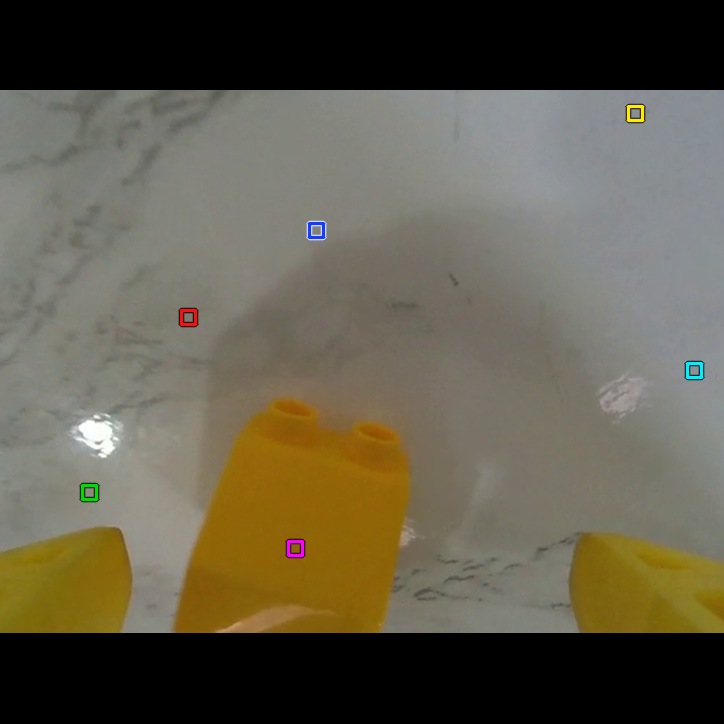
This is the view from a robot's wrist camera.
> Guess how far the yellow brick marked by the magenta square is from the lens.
3.6 inches
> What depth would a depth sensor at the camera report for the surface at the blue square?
4.1 inches
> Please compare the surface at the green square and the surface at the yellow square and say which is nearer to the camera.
The surface at the yellow square
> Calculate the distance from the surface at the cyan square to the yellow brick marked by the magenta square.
3.2 inches
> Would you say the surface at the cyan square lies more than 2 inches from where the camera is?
Yes
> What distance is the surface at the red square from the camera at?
4.3 inches
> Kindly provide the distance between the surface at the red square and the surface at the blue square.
1.2 inches
